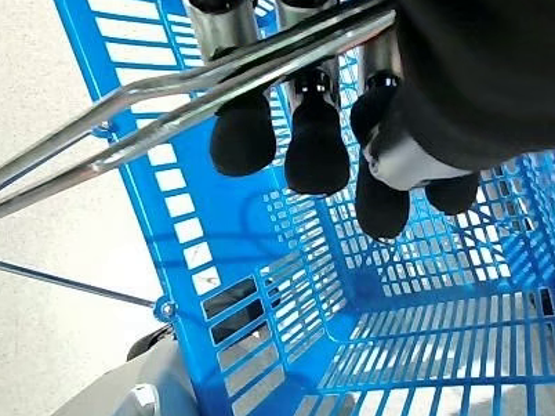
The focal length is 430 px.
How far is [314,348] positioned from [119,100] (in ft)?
1.009

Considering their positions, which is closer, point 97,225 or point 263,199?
point 263,199

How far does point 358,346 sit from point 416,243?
129 millimetres

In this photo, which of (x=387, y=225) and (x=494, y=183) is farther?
(x=494, y=183)

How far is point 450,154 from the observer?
8.0 centimetres

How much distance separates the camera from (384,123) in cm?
10.6

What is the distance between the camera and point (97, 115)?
13.6 cm

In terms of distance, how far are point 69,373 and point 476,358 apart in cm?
83.1

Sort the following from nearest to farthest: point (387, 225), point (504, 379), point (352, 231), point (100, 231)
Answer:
1. point (387, 225)
2. point (504, 379)
3. point (352, 231)
4. point (100, 231)

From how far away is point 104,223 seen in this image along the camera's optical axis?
921 millimetres

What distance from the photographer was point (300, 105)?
0.143m

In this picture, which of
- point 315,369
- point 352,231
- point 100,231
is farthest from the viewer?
point 100,231

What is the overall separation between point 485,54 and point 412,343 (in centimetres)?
32.9

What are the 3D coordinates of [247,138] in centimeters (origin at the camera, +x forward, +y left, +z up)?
(12.4, 0.8, 2.0)

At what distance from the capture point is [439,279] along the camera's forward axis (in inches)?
17.54

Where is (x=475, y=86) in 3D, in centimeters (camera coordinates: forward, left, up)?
(6.4, -3.0, 1.9)

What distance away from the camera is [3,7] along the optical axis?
972 mm

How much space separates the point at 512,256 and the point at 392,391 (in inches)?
7.21

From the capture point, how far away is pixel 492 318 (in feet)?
1.150

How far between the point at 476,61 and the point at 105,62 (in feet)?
0.867

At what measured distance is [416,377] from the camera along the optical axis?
0.308 m

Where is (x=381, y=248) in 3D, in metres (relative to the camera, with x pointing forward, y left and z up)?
(0.467, -0.115, -0.044)

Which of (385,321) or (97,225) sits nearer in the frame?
(385,321)
